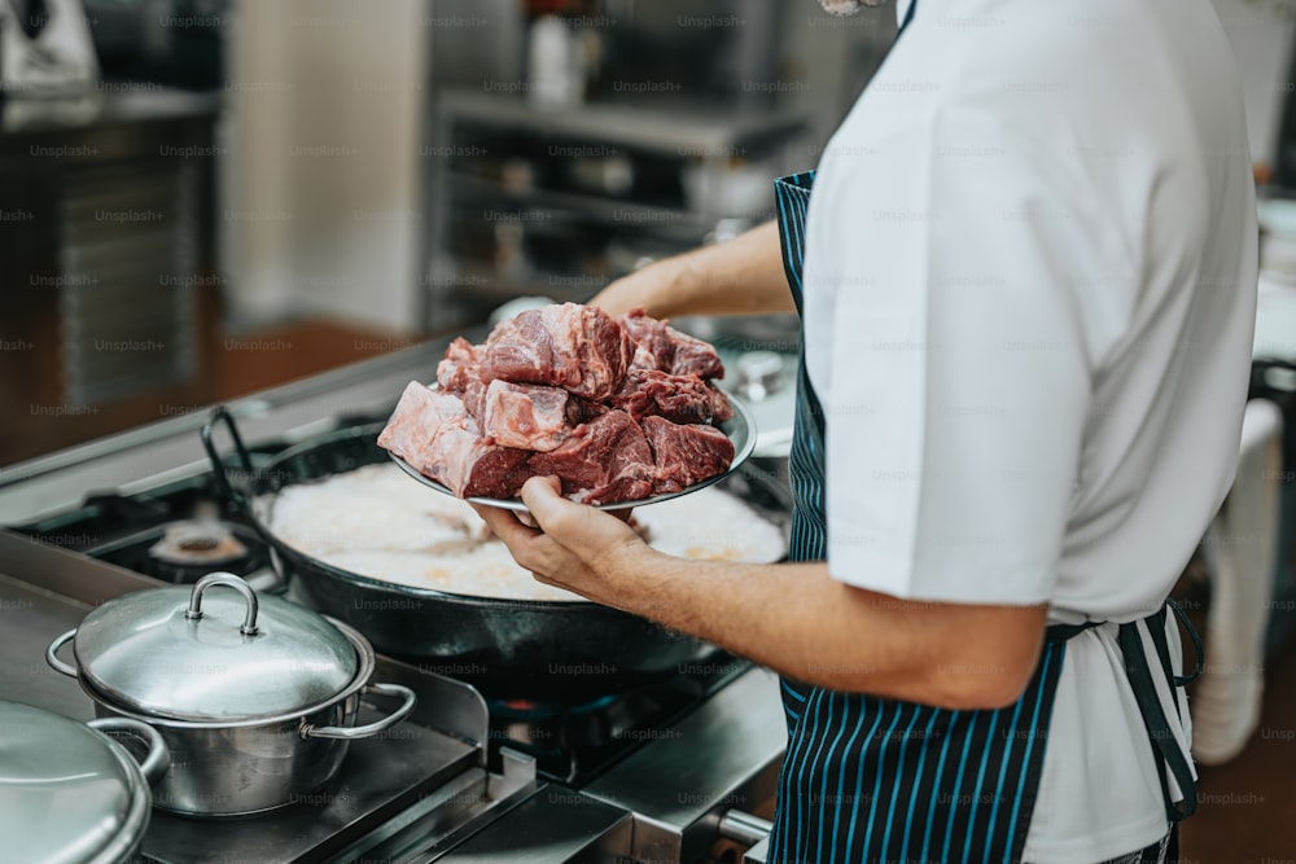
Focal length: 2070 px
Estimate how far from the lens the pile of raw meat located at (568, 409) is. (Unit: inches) about 60.2 in
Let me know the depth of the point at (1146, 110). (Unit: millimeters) about 1265 mm
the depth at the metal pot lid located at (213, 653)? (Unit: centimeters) about 142.2 cm
